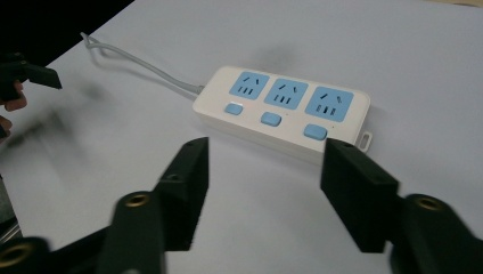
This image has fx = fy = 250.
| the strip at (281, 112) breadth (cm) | 7 |
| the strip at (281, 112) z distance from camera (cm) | 23 |
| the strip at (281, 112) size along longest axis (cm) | 17 |
